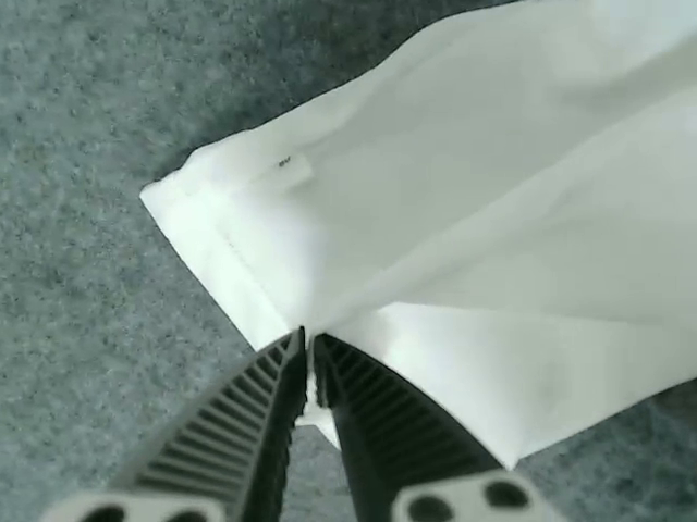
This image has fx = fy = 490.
Question: I want the one farther from the camera, the point at [134, 369] or the point at [511, 298].
Answer: point at [134, 369]

Question: Am I right that the point at [511, 87] is closer to the camera than the point at [56, 365], or not?
Answer: Yes

Question: is the camera less than 8 centimetres away from the point at [614, 464]
Answer: No

Question: Find the real distance, not the image one, between the point at [511, 87] and the point at [614, 464]. Answer in centimeters. Leave out the unit.
Answer: 14.6

Question: Tell me the distance from the viewpoint to the point at [102, 273]. Answer in centimeters. Leave out the unit.
Answer: 19.6

Question: I'd like the distance from the camera to the point at [322, 456]. Answer in centimeters. Leave out the unit.
Answer: 20.5

Question: Can you measure the point at [56, 365] to the point at [134, 369], in centimeters? Leave out the unit.
Answer: 3.6

Question: What is the true 3D distance from the point at [511, 298] to the point at [322, 456], in centimeters? Leave out the unit.
Answer: 10.1

